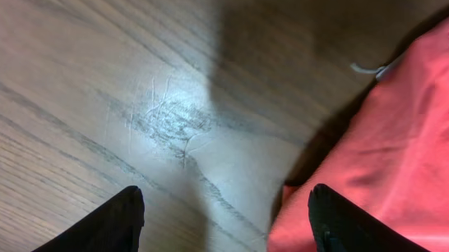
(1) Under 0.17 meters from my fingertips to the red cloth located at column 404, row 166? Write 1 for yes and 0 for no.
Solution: 1
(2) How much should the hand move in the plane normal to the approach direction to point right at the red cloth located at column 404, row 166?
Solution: right: 0.107 meters, down: 0.030 meters
